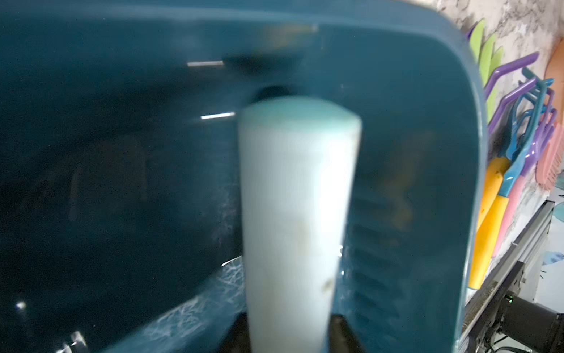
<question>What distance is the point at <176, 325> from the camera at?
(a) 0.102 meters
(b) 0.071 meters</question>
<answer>a</answer>
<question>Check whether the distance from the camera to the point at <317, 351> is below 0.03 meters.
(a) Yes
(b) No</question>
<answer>b</answer>
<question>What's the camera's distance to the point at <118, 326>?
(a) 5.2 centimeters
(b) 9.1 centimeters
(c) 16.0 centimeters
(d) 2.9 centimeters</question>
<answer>b</answer>
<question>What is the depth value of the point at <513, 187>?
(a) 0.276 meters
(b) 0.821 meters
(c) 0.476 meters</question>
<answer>a</answer>
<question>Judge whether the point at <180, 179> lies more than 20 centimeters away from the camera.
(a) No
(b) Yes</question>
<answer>a</answer>
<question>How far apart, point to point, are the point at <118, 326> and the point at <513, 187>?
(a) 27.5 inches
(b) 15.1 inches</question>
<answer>b</answer>
